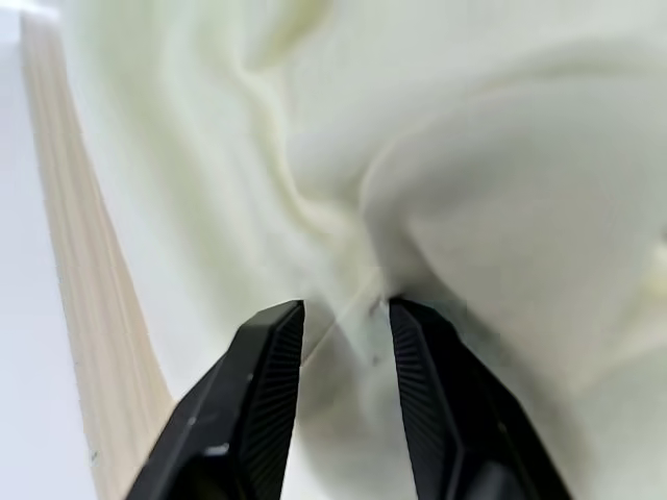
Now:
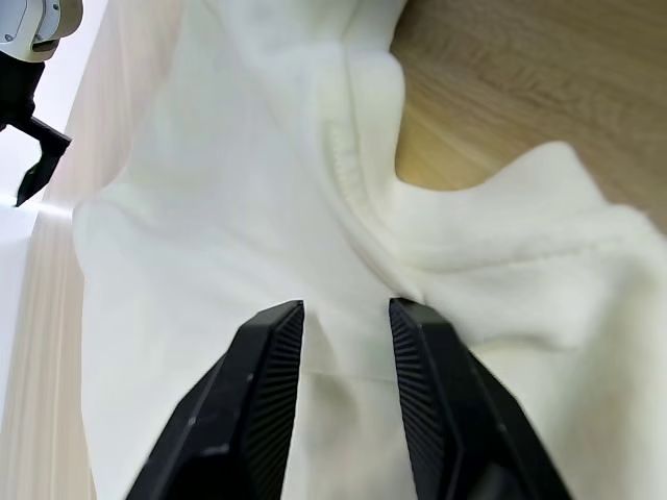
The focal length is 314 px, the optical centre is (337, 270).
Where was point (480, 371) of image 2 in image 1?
on the gripper
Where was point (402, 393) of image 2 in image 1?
on the gripper
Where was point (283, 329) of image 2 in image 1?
on the gripper
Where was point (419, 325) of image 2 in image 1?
on the gripper
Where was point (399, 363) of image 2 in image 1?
on the gripper
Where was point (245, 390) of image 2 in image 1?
on the gripper
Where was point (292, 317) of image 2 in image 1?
on the gripper
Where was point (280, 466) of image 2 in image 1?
on the gripper
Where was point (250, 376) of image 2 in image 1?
on the gripper
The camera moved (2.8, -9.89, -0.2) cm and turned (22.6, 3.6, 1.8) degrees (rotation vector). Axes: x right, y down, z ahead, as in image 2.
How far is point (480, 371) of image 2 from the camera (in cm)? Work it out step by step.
Match in image 1: it moves with the camera, so can't triangulate
Estimated depth ≈ 6.2 cm
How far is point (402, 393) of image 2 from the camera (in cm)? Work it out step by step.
Match in image 1: it moves with the camera, so can't triangulate
Estimated depth ≈ 7.7 cm
